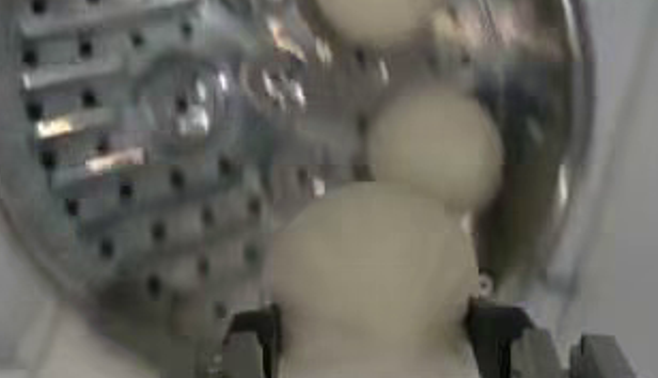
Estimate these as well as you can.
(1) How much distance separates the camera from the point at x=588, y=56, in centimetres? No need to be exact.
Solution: ~37 centimetres
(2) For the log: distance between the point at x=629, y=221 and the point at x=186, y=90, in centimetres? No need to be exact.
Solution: ~43 centimetres
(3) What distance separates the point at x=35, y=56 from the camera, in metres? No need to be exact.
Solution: ~0.32 metres
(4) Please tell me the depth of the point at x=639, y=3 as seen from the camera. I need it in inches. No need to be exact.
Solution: ~26 inches
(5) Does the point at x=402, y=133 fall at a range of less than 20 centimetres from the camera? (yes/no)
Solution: No
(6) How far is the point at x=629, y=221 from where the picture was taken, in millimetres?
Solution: ~606 millimetres
